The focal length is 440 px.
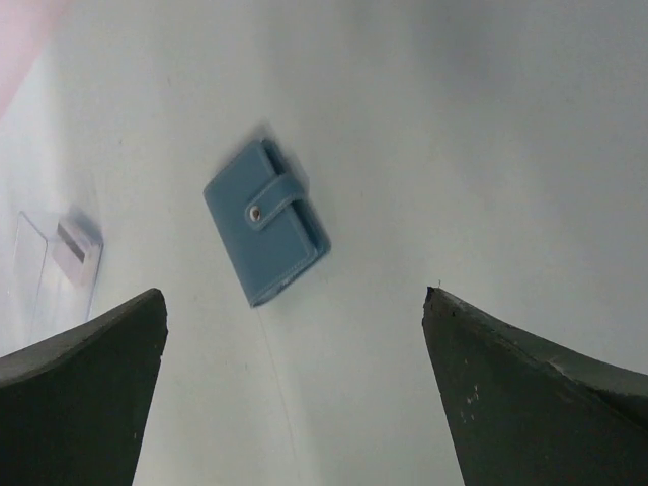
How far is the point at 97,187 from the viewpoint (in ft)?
1.634

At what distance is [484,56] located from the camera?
0.236 m

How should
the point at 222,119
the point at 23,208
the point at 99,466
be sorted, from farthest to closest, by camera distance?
the point at 23,208, the point at 222,119, the point at 99,466

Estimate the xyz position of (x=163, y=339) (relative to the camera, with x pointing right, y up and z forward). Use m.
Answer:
(-0.053, -0.032, 0.141)

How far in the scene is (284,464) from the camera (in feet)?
1.047

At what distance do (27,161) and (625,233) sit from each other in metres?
0.746

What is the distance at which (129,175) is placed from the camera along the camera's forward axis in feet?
1.493

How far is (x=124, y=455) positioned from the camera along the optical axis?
0.353 ft

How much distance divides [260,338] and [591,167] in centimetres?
24.0

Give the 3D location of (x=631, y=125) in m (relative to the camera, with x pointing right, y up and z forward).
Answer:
(0.134, 0.052, 0.198)

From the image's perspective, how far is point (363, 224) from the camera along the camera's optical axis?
280 millimetres

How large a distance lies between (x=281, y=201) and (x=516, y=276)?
0.152 meters

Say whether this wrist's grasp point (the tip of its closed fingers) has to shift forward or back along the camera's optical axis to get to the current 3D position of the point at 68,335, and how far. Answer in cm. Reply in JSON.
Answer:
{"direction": "back", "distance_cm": 5.3}

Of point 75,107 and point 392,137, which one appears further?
point 75,107

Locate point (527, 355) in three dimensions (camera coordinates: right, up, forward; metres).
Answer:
(0.041, -0.023, 0.090)

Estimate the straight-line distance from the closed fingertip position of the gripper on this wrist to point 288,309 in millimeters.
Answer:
173

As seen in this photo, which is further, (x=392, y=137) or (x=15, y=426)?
(x=392, y=137)

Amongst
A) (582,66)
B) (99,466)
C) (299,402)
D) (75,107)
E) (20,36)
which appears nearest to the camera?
(99,466)

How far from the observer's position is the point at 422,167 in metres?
0.256

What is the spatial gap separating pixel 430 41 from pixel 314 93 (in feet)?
0.281

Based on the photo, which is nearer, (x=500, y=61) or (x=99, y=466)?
(x=99, y=466)

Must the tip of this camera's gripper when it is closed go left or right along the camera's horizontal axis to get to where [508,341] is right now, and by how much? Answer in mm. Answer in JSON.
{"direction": "right", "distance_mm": 51}

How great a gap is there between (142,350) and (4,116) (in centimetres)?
80.7

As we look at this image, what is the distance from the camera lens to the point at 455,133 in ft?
0.803

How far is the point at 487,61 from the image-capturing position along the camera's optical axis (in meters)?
0.235

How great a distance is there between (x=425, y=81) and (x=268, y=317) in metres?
0.195

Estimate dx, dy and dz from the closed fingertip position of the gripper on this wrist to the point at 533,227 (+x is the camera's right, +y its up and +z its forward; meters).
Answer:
(0.113, 0.025, 0.072)
